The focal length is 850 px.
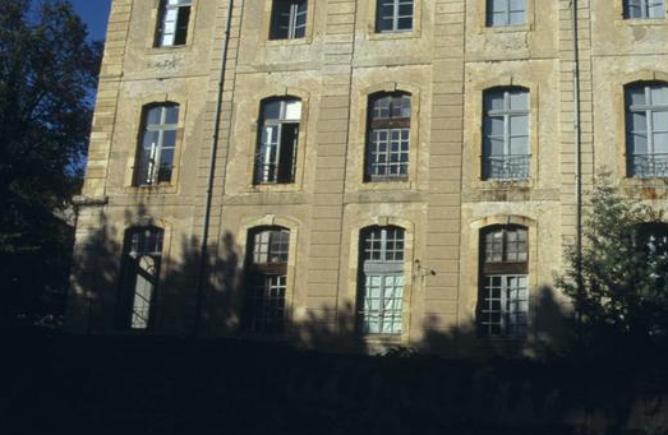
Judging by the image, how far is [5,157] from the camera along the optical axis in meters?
26.9

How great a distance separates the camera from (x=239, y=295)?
19.1m

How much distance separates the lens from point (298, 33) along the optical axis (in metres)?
20.7

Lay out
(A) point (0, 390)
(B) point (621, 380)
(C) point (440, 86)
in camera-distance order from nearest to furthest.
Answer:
(B) point (621, 380) → (A) point (0, 390) → (C) point (440, 86)

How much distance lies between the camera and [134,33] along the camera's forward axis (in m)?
21.8

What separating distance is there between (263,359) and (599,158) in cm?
928

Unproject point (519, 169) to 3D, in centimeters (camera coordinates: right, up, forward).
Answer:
(399, 104, 1809)

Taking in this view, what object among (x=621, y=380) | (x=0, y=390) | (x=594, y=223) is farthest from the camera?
(x=594, y=223)

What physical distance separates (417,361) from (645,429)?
2.94m

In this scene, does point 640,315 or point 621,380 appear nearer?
point 621,380

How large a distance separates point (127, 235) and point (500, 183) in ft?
29.0

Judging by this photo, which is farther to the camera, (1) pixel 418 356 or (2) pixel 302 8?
(2) pixel 302 8

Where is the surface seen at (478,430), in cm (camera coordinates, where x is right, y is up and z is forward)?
(177, -261, 1045)

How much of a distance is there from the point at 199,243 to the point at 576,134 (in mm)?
8709

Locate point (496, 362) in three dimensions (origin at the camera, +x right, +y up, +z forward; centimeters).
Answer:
(212, -190, 1111)

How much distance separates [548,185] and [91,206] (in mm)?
10816

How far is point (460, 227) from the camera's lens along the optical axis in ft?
59.1

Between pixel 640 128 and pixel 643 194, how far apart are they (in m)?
1.58

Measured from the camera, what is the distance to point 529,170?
58.9 feet

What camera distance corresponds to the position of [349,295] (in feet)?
60.2

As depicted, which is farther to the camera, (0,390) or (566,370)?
(0,390)

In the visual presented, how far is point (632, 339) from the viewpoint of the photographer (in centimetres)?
1316

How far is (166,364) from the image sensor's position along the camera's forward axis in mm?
12109
